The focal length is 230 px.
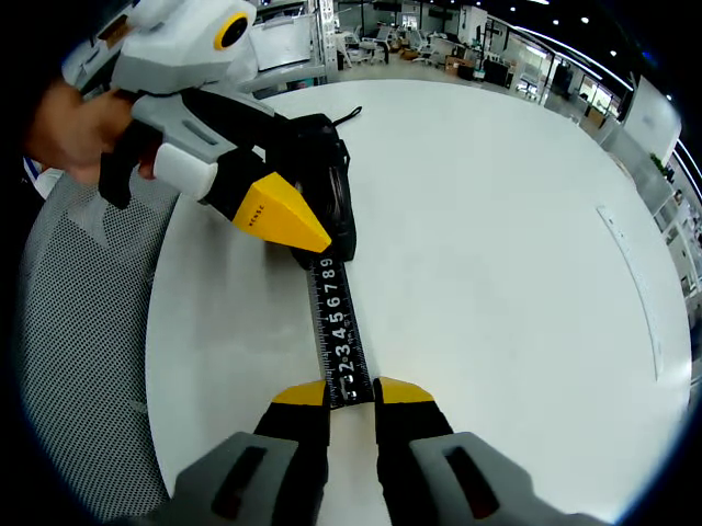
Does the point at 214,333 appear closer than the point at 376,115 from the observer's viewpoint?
Yes

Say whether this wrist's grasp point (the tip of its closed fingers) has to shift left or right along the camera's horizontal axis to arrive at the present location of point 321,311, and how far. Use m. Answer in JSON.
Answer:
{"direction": "left", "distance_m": 0.023}

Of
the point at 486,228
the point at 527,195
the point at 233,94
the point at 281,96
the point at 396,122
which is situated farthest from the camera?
the point at 281,96

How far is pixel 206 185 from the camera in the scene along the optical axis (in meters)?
0.085

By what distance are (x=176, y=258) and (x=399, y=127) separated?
11.90 inches

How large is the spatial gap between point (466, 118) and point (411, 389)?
38.9 centimetres

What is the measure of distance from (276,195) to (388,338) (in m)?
0.103

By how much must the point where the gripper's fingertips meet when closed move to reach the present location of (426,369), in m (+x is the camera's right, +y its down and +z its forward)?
(0.039, -0.002, 0.002)

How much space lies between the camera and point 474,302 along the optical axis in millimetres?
146

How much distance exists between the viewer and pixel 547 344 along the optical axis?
12.5 centimetres

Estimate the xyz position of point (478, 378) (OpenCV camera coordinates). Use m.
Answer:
(0.079, 0.069, 0.121)

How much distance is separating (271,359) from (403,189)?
0.176 metres

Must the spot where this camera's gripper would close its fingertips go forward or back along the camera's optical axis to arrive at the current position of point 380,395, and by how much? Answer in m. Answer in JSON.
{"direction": "back", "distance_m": 0.035}

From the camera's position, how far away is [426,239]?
0.172 metres

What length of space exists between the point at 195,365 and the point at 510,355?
0.223m

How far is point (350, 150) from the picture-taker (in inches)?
9.14

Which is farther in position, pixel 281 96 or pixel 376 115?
pixel 281 96

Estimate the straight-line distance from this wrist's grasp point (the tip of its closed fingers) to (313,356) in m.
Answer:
0.032

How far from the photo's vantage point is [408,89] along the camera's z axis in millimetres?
351

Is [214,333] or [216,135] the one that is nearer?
[216,135]

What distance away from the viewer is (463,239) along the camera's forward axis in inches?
6.73

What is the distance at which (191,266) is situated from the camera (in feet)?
0.558

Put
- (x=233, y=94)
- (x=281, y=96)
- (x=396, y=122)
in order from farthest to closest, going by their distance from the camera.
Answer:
(x=281, y=96), (x=396, y=122), (x=233, y=94)

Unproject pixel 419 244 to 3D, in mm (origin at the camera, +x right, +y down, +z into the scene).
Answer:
(48, -20, 170)

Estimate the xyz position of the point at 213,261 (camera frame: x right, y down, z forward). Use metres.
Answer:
(-0.121, -0.008, 0.171)

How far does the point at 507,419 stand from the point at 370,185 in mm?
219

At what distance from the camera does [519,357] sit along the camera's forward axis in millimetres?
124
